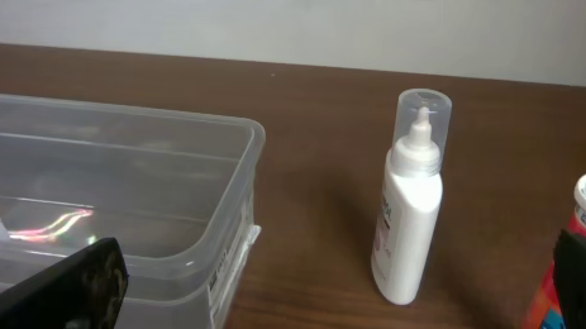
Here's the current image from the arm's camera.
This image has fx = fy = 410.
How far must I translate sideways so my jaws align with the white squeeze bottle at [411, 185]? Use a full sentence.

To line the gripper up with the white squeeze bottle at [411, 185], it needs to move 2.0 inches right.

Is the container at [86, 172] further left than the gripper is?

yes

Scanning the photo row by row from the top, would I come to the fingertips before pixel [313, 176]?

No.

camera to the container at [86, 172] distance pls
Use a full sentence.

Seen from the camera, the container at [86, 172] lies at a depth of 12.8 inches.

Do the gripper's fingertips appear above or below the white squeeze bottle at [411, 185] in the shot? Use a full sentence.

The gripper's fingertips appear below the white squeeze bottle at [411, 185] in the shot.

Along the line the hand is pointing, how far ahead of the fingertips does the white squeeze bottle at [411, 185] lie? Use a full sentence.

The white squeeze bottle at [411, 185] lies ahead of the gripper tips, along the gripper axis, by 4.9 inches.

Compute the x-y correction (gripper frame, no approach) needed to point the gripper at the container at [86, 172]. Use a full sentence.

The sideways and vertical offset from the gripper's axis to the container at [86, 172] is 7.4 inches left and 4.3 inches down.

